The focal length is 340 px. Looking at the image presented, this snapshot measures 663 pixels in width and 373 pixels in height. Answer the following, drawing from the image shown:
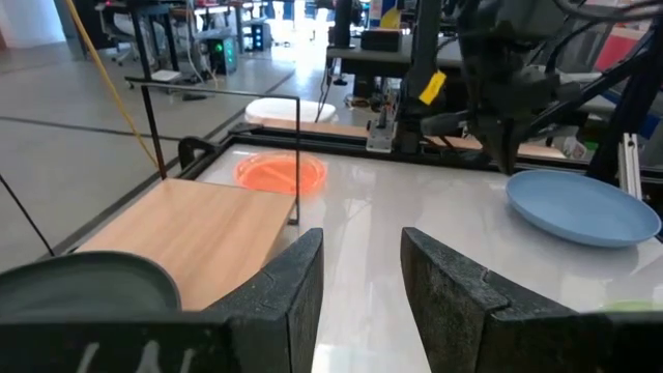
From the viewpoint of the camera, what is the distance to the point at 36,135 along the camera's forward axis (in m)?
2.688

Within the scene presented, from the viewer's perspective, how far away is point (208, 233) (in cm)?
38.7

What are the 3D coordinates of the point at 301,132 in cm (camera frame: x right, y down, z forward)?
(-7.1, -12.8, 74.2)

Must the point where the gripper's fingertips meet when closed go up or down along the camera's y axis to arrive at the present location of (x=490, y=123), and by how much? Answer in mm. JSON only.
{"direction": "up", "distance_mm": 97}

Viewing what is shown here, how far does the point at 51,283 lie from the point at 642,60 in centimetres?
84.7

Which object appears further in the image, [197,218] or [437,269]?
[197,218]

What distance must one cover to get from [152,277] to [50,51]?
676.5 centimetres

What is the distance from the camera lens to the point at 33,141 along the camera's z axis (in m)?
2.595

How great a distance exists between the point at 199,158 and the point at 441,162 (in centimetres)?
46.5

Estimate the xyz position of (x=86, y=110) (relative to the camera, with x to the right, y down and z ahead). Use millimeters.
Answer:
(-2396, -769, 3207)

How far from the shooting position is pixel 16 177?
7.025ft

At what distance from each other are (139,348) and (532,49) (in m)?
0.401

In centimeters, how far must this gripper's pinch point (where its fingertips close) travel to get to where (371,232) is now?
37.1

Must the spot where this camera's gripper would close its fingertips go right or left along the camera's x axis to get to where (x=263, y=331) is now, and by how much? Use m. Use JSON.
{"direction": "left", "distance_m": 0.020}

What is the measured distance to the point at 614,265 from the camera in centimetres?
43.8

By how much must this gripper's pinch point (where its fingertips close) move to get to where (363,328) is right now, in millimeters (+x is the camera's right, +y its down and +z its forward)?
(19, 122, 230)

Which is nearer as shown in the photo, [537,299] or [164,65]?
[537,299]

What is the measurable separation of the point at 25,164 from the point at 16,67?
3184 mm

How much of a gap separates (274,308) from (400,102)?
0.623m

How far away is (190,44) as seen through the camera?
12.930 ft

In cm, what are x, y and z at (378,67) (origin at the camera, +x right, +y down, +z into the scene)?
(12.8, -35.2, 96.6)

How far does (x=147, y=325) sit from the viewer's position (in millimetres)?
34

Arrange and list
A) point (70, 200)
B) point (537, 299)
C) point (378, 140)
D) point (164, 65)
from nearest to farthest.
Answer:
1. point (537, 299)
2. point (378, 140)
3. point (70, 200)
4. point (164, 65)

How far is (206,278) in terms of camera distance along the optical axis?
32.8 centimetres

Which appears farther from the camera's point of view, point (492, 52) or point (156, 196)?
point (156, 196)

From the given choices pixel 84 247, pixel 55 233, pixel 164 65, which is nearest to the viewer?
pixel 84 247

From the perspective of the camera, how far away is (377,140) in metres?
0.715
